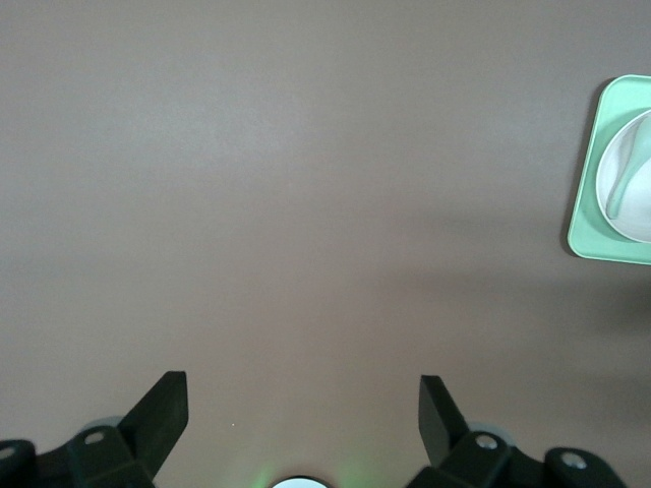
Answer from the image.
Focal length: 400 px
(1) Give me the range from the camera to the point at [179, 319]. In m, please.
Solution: approx. 0.628 m
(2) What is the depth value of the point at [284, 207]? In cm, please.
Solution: approx. 58.5 cm
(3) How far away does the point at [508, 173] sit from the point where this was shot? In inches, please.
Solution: approx. 22.1 in
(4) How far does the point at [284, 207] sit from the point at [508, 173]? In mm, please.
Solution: approx. 327 mm
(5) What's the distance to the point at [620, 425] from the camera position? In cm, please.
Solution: approx. 63.5 cm
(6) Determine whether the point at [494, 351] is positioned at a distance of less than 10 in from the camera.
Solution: no
